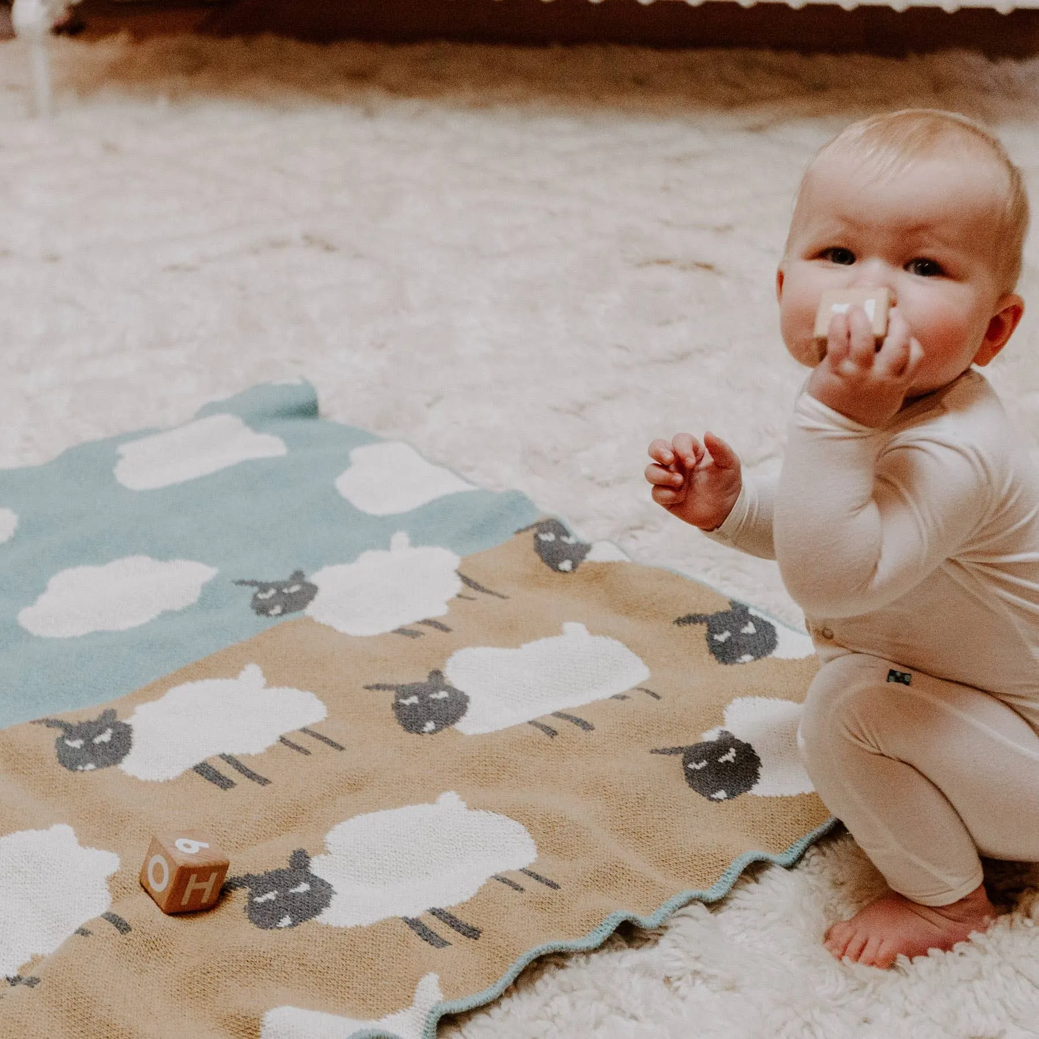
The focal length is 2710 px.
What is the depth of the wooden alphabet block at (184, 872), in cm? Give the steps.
Edge pixels: (139, 873), (226, 873)
Physical size ≈ 4.9 cm
Size in pixels = 226 - 139 = 87 px
Depth = focal length · physical size / size in pixels = 2710 · 4.9 / 87 = 152.6 cm
